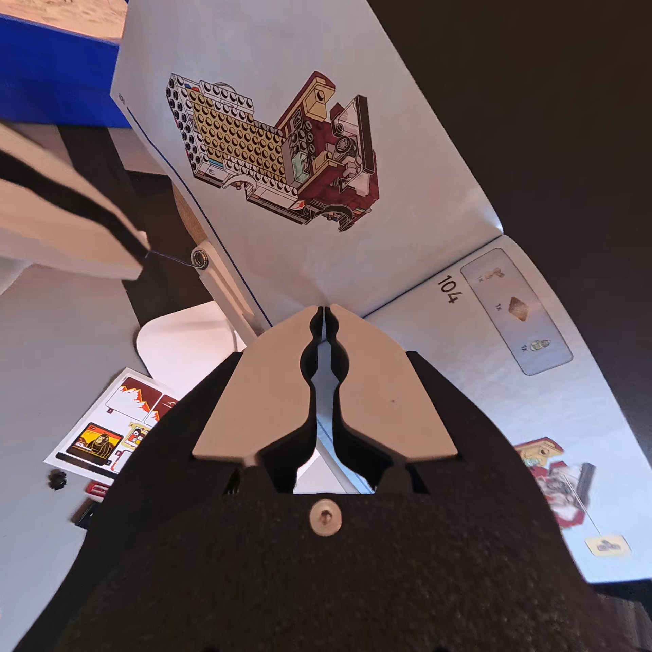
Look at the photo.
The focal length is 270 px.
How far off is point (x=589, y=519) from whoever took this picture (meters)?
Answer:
0.138 meters
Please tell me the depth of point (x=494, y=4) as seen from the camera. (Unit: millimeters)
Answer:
99 millimeters
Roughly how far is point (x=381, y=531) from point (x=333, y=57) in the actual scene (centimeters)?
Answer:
15.8 centimeters
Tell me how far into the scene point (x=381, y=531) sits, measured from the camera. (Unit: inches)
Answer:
1.9 inches
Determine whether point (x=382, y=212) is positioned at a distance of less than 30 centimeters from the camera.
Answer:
Yes
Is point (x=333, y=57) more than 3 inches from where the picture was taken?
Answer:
Yes
